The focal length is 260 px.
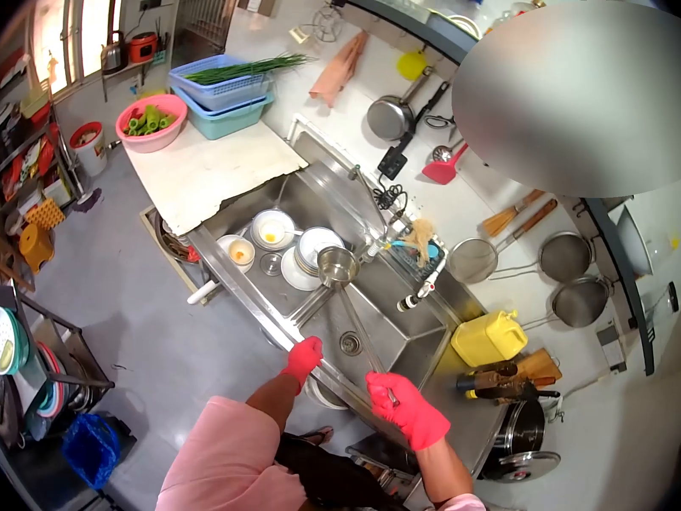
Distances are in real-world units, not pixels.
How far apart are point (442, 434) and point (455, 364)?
26.15 inches

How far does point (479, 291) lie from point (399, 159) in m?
0.677

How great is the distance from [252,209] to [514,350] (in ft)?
4.128

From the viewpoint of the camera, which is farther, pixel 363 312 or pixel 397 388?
pixel 363 312

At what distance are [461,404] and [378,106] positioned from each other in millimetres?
1178

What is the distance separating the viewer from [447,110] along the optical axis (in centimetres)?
64.2

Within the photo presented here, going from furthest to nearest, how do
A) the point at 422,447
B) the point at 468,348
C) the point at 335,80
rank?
the point at 468,348
the point at 335,80
the point at 422,447

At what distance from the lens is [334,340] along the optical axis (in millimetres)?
1111

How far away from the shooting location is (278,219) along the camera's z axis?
3.662 feet

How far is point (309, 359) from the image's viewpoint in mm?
672

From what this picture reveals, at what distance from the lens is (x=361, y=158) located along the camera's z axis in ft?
3.136

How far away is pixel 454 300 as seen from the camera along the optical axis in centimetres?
102.3

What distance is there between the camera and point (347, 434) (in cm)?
134.1

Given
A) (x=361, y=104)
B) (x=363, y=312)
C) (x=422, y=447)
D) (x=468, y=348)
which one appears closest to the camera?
(x=422, y=447)

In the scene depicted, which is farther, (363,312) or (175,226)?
(363,312)

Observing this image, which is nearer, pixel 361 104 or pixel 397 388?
pixel 397 388

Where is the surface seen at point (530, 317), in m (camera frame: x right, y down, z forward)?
(0.830, 0.269, 0.903)

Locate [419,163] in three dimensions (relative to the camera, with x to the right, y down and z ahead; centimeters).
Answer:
(27.0, -31.5, 82.7)

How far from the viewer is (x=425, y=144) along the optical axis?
758 millimetres

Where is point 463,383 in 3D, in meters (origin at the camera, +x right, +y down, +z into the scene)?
(0.515, 0.537, 0.915)

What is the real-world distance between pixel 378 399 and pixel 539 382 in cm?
81.1

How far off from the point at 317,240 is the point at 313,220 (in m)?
0.171

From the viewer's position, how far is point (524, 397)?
0.872m
